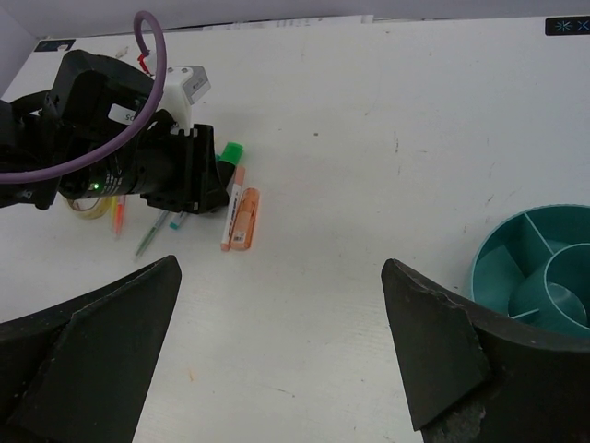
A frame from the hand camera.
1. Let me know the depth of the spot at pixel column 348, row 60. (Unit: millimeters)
About 542 mm.
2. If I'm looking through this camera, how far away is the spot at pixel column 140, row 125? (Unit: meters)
About 0.278 m from the camera.
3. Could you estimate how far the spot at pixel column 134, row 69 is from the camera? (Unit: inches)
11.6 in.
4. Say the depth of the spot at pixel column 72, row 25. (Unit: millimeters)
768 mm.
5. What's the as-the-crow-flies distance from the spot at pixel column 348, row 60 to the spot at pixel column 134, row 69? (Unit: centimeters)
Around 35.0 cm.
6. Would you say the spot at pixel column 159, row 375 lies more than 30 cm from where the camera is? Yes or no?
Yes.
